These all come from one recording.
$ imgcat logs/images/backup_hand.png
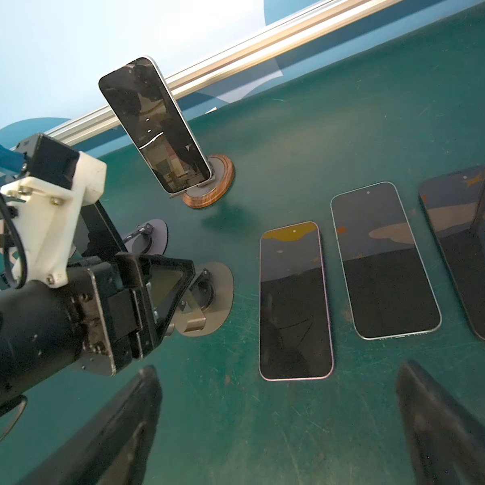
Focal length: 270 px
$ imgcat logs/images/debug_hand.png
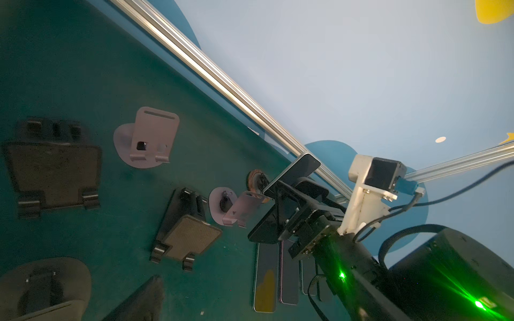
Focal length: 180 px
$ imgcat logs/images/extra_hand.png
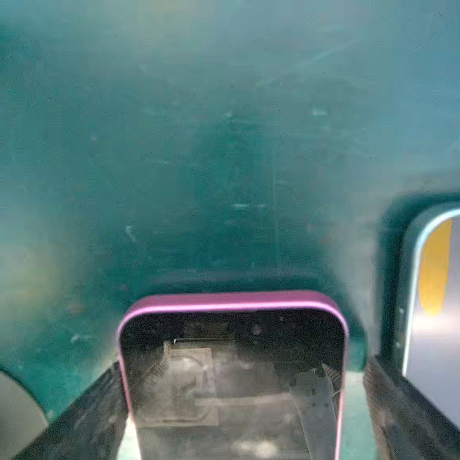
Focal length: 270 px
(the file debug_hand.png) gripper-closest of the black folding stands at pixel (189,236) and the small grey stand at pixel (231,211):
the black folding stands
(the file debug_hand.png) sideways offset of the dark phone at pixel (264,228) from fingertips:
0.8 in right
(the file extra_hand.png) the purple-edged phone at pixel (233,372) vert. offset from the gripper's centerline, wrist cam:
0.4 in up
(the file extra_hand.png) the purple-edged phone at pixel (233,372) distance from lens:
3.3 in
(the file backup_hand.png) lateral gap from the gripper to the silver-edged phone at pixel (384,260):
4.3 in right
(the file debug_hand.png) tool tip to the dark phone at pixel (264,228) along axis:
6.0 in
